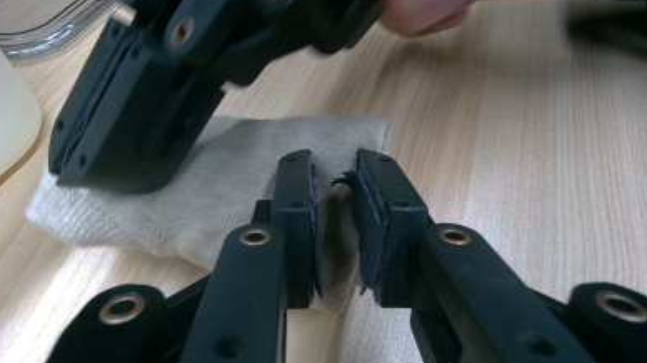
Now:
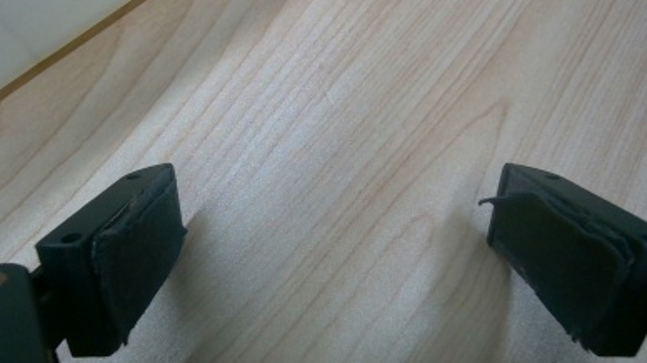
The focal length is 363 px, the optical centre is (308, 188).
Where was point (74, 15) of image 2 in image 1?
out of view
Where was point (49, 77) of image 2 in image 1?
out of view
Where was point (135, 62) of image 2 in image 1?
out of view
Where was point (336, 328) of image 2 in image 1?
out of view
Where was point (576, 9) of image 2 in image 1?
out of view
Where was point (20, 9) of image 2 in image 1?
out of view
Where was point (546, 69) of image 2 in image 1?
out of view
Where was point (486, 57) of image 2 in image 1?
out of view
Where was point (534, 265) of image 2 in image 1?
on the gripper
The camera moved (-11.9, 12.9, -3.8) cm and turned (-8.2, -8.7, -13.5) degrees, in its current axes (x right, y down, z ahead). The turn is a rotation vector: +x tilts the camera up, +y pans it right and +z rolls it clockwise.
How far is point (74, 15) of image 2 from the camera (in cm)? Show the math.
Match in image 1: out of view, so can't triangulate
Depth: about 12.0 cm
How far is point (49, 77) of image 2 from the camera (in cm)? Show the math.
Match in image 1: out of view, so can't triangulate
Depth: about 12.2 cm
